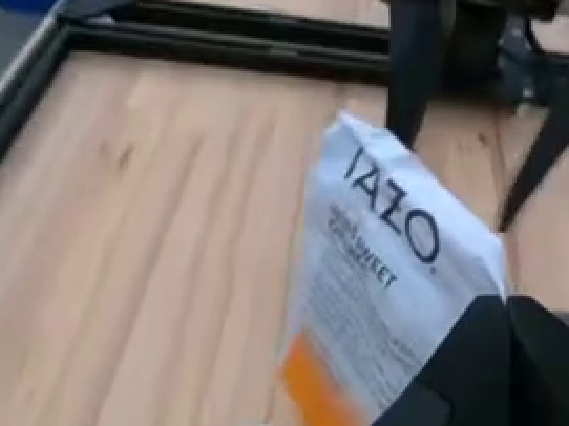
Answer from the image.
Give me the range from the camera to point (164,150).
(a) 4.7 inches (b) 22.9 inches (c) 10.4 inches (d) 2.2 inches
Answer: (b) 22.9 inches
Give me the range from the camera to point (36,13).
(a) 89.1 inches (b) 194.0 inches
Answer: (a) 89.1 inches
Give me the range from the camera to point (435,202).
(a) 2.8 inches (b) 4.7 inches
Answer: (b) 4.7 inches
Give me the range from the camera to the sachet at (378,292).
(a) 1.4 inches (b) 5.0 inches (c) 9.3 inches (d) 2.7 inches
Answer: (b) 5.0 inches
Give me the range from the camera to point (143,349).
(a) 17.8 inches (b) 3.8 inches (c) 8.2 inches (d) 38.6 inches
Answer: (a) 17.8 inches
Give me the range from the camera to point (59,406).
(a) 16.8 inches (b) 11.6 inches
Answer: (a) 16.8 inches
